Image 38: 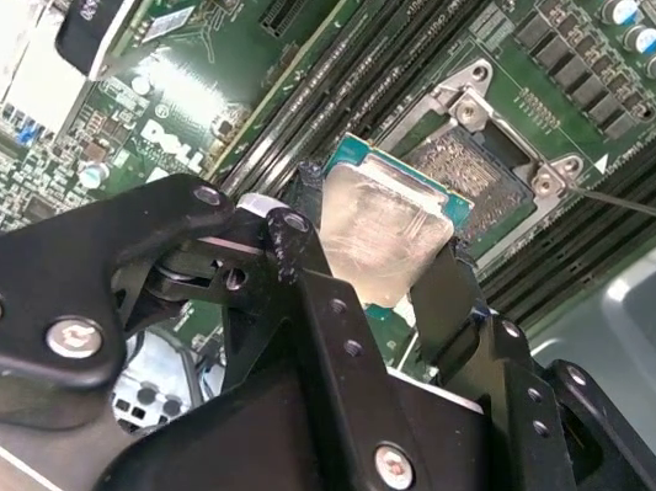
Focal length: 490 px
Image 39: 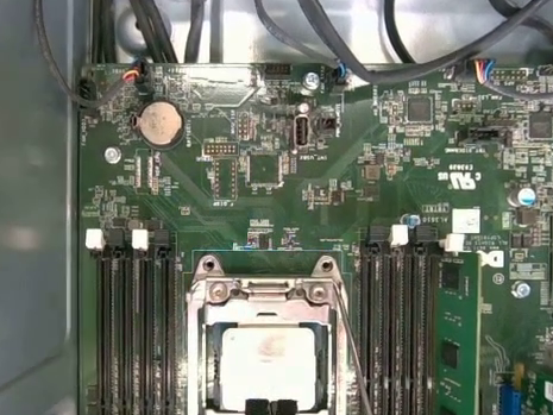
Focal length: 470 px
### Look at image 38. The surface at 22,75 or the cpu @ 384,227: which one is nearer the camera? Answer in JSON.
{"value": "cpu @ 384,227"}

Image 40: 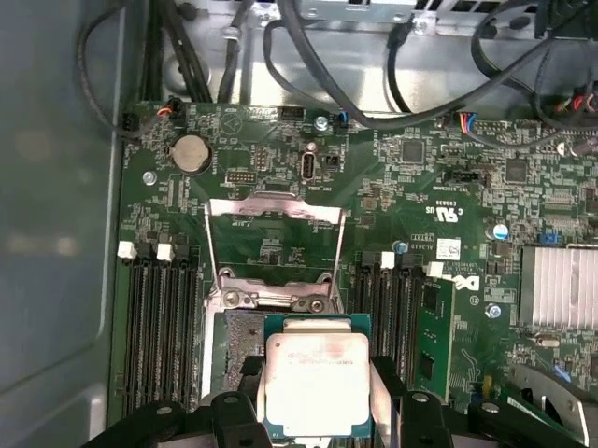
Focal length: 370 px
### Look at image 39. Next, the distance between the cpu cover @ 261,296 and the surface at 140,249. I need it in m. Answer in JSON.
{"value_m": 0.059}

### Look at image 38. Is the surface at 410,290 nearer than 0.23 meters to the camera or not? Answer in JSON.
{"value": true}

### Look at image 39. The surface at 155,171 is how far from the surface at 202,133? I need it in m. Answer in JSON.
{"value_m": 0.029}

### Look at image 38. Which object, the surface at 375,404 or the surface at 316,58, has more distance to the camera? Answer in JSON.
{"value": "surface at 316,58"}

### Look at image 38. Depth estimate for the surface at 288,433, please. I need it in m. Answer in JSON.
{"value_m": 0.066}

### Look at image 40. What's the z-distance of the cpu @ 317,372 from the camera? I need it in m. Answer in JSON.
{"value_m": 0.149}

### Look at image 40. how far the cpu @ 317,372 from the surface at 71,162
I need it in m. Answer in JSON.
{"value_m": 0.143}

